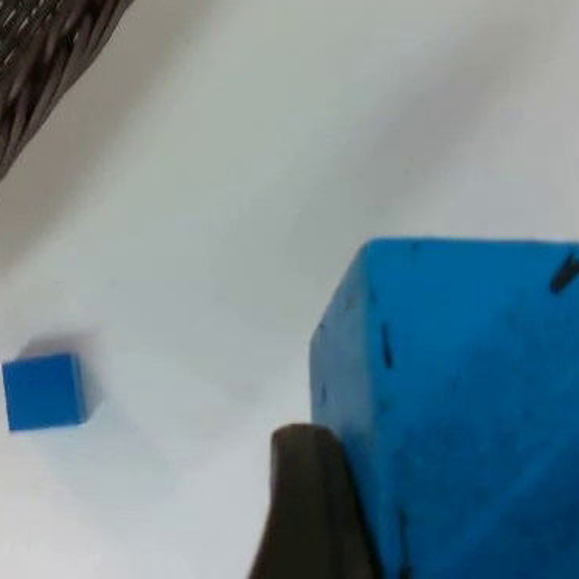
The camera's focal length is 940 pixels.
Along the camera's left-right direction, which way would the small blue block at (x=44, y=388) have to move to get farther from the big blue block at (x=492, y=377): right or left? left
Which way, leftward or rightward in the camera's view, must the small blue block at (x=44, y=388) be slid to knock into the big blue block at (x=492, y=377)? rightward
